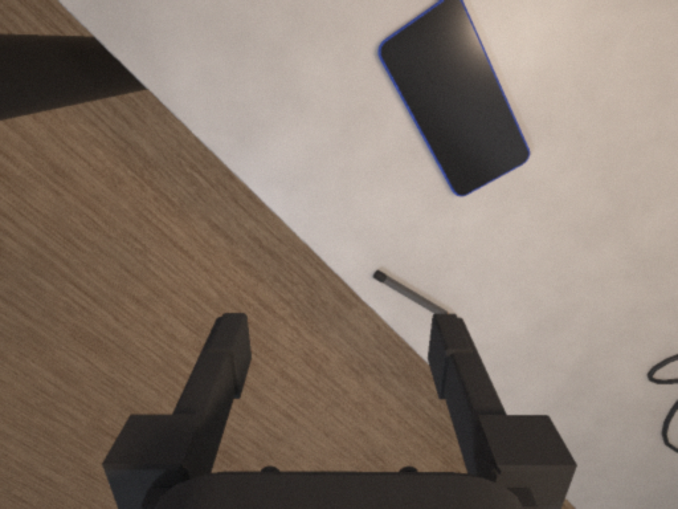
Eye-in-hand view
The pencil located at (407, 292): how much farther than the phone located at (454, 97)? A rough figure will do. The additional distance from the camera to the pencil located at (407, 292), beyond the phone located at (454, 97), is 0.1 m.
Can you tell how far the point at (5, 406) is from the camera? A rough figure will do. The point at (5, 406) lies at roughly 1.9 m from the camera.
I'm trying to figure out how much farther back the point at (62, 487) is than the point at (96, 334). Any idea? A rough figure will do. The difference in camera distance, the point at (62, 487) minus the point at (96, 334), is 0.5 m.
